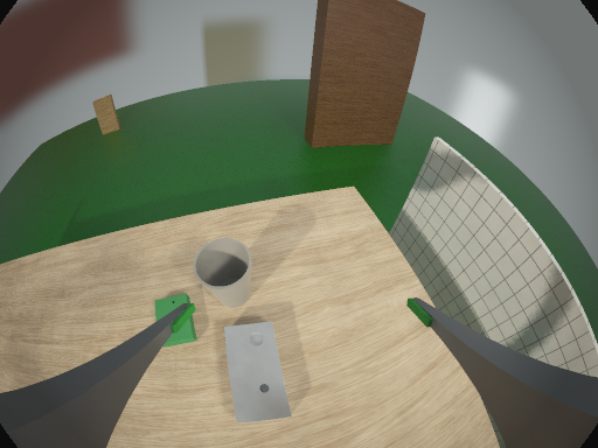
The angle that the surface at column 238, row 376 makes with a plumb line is 90°.
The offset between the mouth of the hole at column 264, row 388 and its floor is 0.8in.
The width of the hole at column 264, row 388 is 0.4in.
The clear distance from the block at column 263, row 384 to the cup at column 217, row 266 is 1.2in.
